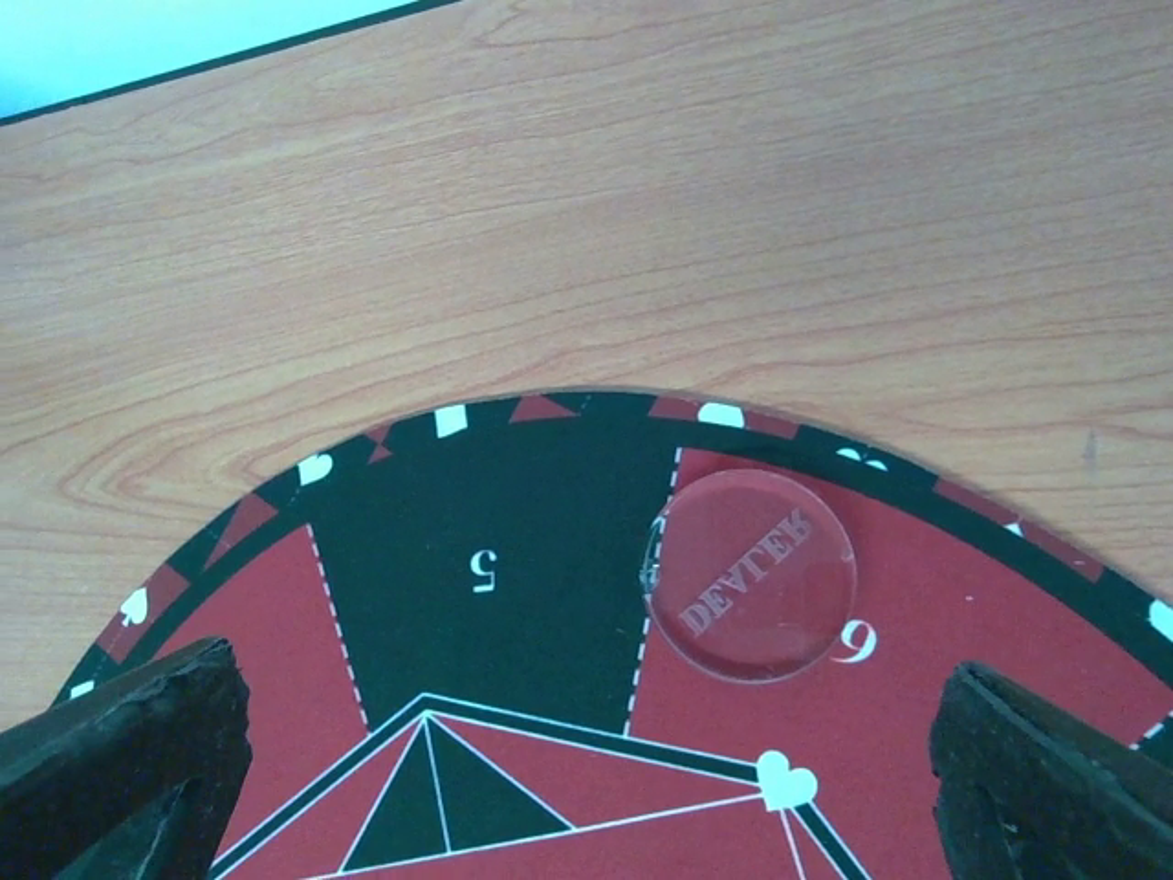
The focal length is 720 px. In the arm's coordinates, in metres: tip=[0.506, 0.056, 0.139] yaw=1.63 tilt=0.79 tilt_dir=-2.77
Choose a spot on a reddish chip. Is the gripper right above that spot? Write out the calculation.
Reddish chip: pixel (752, 594)
Where the gripper would land: (723, 651)
Offset right in the image ≈ 0.009 m
Offset up in the image ≈ 0.016 m
Image right, in the arm's axes = (cos(yaw), sin(yaw)) = (cos(1.63), sin(1.63)) = (-0.059, 0.998)
Image up, in the arm's axes = (-sin(yaw), cos(yaw)) = (-0.998, -0.059)
Move = offset right × image right + offset up × image up = 0.009 × (-0.059, 0.998) + 0.016 × (-0.998, -0.059) = (-0.016, 0.008) m
New position = tip + move = (0.506, 0.056) + (-0.016, 0.008) = (0.490, 0.064) m
Distance to move = √((-0.016)² + 0.008²) = 0.018 m
Lined up (within 0.02 m)? 0.018 < 0.02, so yes
